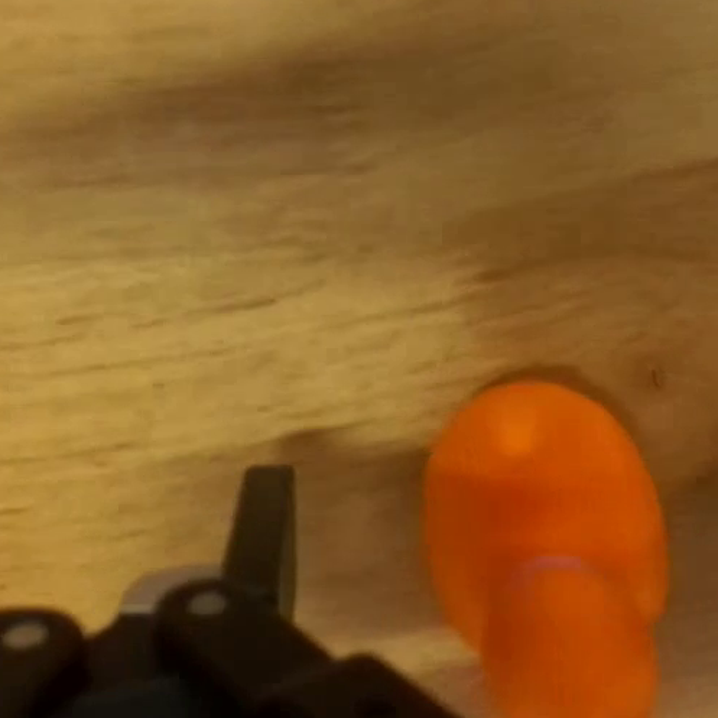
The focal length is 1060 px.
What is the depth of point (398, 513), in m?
0.178
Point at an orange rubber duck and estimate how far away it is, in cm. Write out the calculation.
Position in the image: (545, 496)
Opposite edges: (426, 562), (668, 562)
Apparent span = 668 - 426 = 242 px
Actual span ≈ 3.7 cm
Depth = focal length · actual span / apparent span = 1060 · 3.7 / 242 = 16.2 cm
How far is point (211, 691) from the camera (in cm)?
10.6
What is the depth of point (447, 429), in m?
0.165
